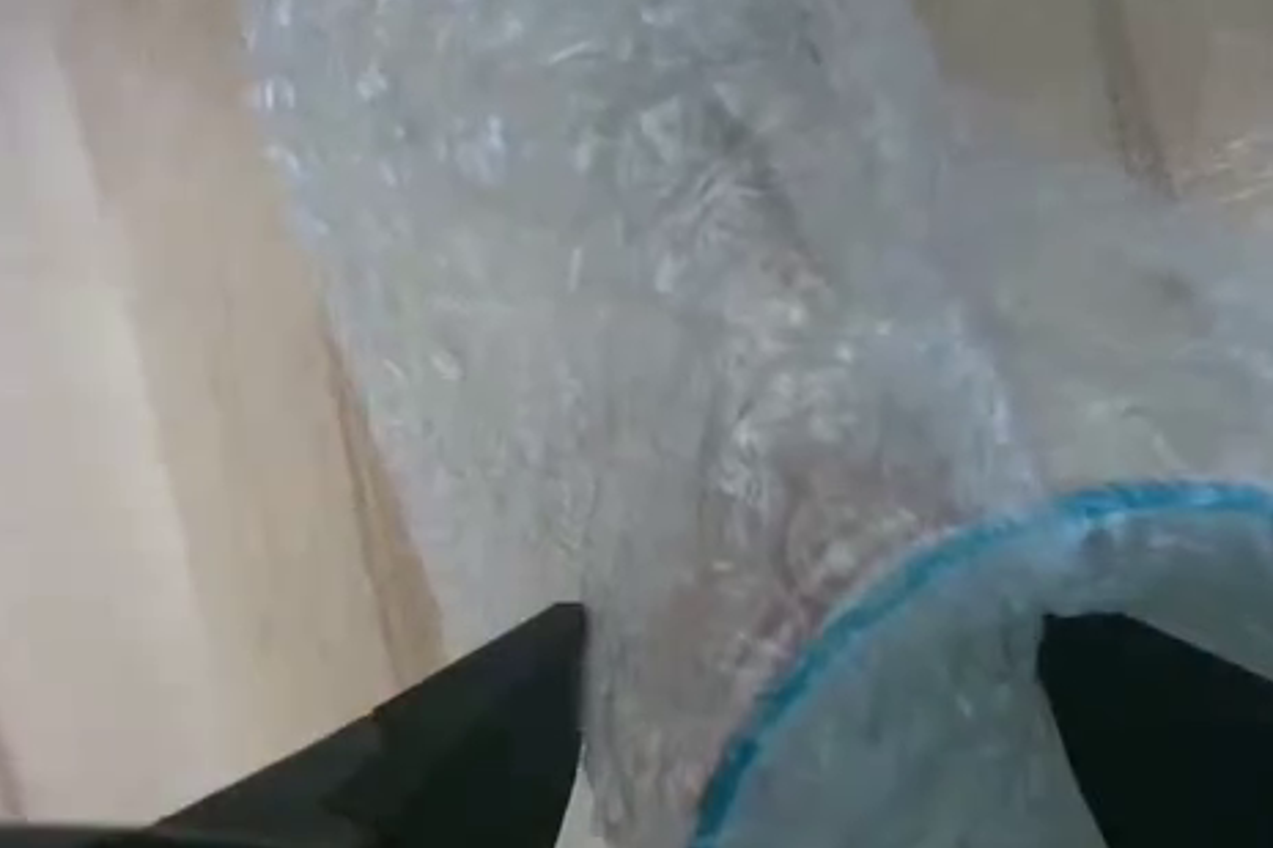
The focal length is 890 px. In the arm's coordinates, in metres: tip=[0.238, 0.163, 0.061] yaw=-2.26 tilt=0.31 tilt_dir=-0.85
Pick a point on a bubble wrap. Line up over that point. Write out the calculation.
Bubble wrap: at (758, 325)
Spot straight below the gripper: (771, 556)
Gap right in the image ≈ -0.004 m
Gap up in the image ≈ 0.044 m
Image right, in the arm's axes = (cos(yaw), sin(yaw)) = (cos(-2.26), sin(-2.26)) = (-0.636, -0.772)
Image up, in the arm's axes = (-sin(yaw), cos(yaw)) = (0.772, -0.636)
Move = gap right × image right + gap up × image up = -0.004 × (-0.636, -0.772) + 0.044 × (0.772, -0.636) = (0.037, -0.025) m
Target = tip + move = (0.238, 0.163) + (0.037, -0.025) = (0.275, 0.138) m
Length of the move = √(0.037² + (-0.025)²) = 0.045 m
Lined up before moving (within 0.02 m)? 0.045 ≥ 0.02, so no
